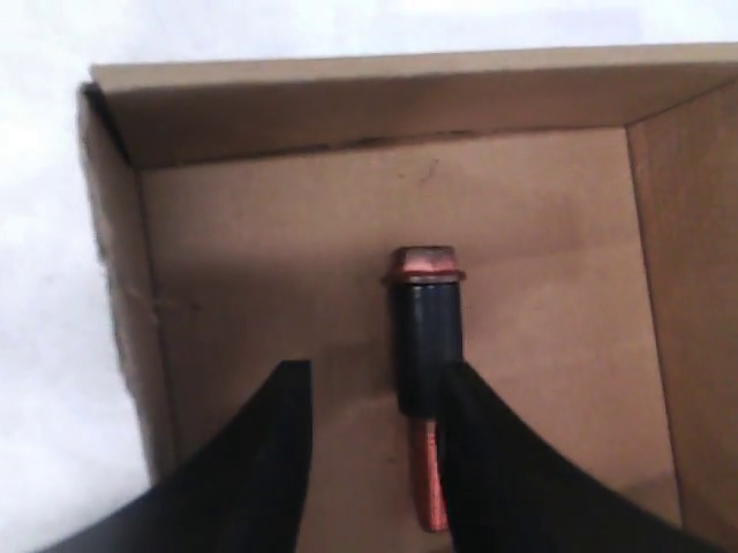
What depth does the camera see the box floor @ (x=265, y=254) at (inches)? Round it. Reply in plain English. That's 6 inches.
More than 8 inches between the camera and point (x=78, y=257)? no
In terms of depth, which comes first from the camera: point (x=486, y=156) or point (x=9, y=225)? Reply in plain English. I'd say point (x=9, y=225).
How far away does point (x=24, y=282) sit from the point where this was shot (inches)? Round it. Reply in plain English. Its depth is about 6 inches.
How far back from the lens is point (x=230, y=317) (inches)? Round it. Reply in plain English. About 6 inches.
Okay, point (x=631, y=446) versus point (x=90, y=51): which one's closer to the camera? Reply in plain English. It's point (x=90, y=51).
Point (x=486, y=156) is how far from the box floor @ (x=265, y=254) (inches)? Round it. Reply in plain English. My estimate is 3 inches.
